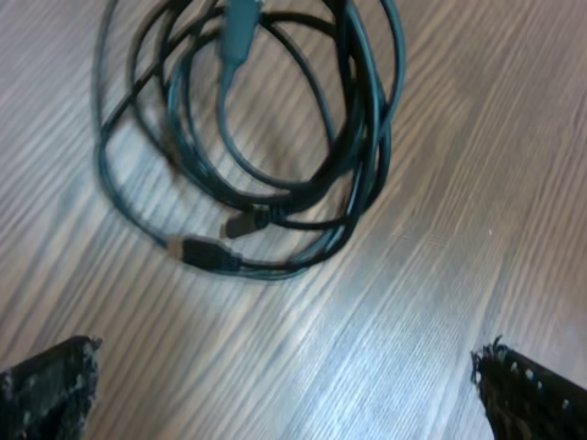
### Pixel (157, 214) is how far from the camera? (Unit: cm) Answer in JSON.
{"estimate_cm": 24.0}

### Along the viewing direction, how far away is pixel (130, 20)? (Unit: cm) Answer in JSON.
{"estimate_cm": 24.1}

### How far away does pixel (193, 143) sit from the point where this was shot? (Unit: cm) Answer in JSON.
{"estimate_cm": 24.8}

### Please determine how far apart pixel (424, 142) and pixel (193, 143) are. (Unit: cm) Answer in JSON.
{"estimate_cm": 17.2}

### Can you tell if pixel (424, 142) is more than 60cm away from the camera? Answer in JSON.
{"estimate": false}

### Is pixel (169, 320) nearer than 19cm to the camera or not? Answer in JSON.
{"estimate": false}

